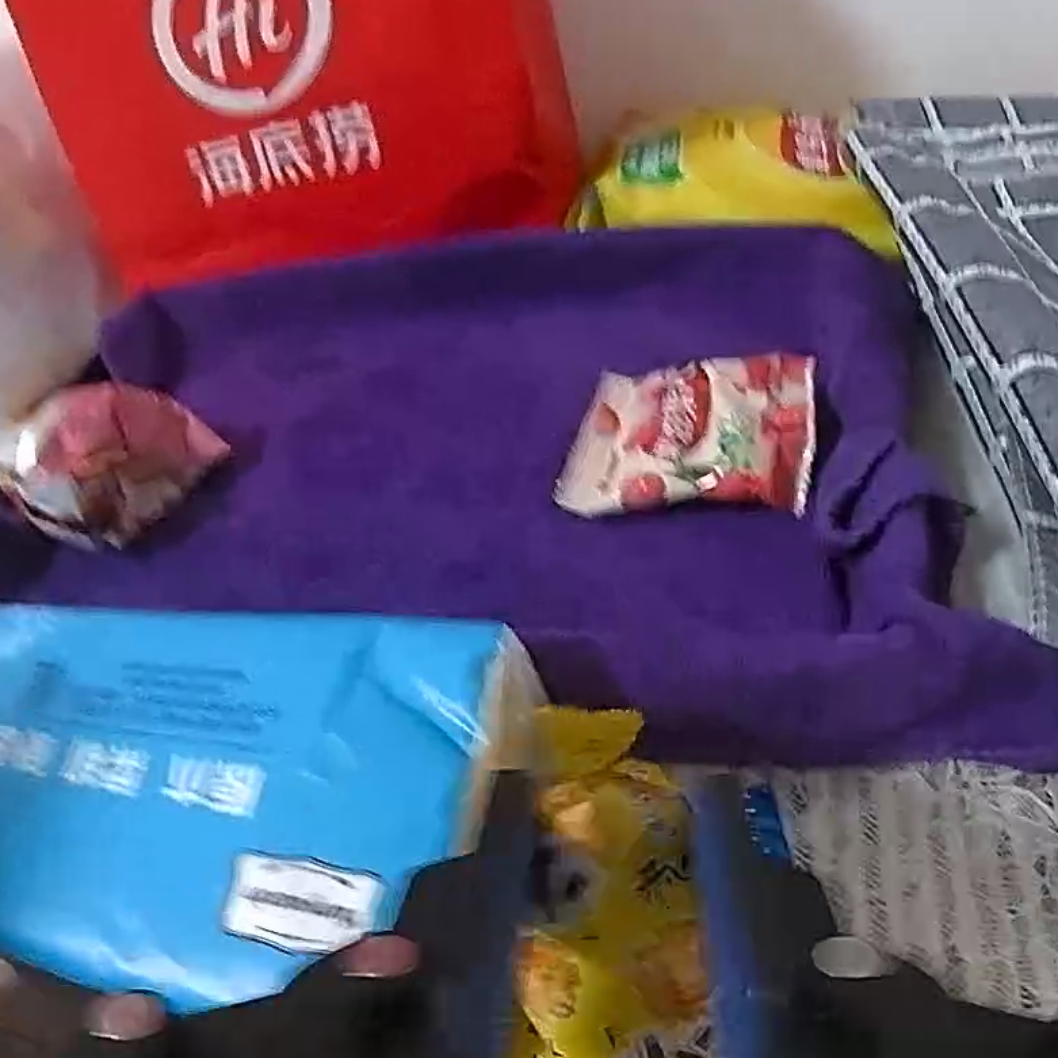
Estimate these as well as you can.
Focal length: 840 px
<question>Sanity check: how long is the white strawberry candy packet near column 707, row 431 really?</question>
<answer>My estimate is 7.2 centimetres.</answer>
<question>Could you estimate how far the white strawberry candy packet near column 707, row 431 is from the camera?</question>
<answer>Maybe 23.6 centimetres.</answer>
